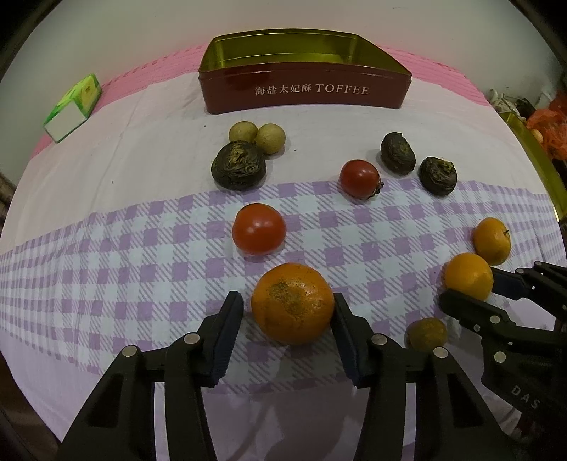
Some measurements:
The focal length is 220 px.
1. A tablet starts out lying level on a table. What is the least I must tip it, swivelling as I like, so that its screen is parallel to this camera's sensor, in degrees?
24 deg
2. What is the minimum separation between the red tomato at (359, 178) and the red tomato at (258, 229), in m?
0.051 metres
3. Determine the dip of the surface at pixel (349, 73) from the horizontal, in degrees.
89 deg
